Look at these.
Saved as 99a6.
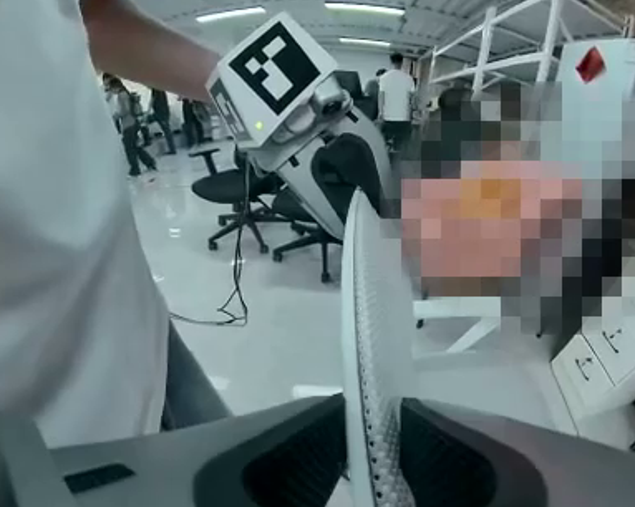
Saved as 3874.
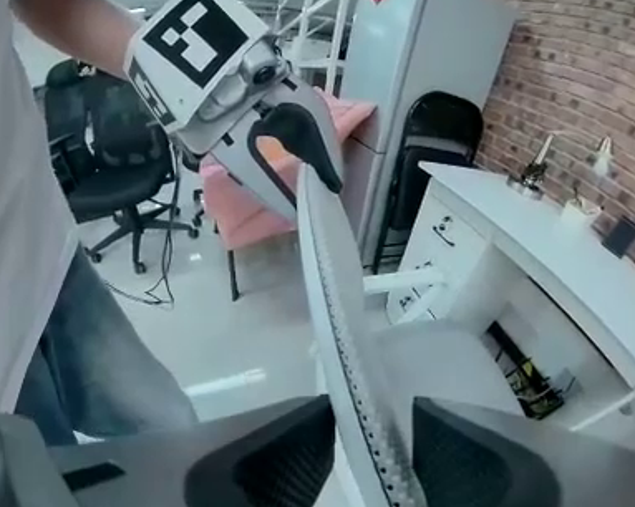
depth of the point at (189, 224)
Approx. 1.573 metres
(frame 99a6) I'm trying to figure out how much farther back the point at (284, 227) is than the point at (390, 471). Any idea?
Approx. 1.952 metres
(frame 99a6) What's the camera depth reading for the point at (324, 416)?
Approx. 0.088 metres
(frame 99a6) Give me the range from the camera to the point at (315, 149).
Approx. 0.226 metres
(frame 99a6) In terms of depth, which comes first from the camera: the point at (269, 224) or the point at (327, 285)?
The point at (327, 285)
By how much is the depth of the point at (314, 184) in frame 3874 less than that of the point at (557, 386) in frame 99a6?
0.522 metres
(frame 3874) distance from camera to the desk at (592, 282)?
Approx. 0.342 metres
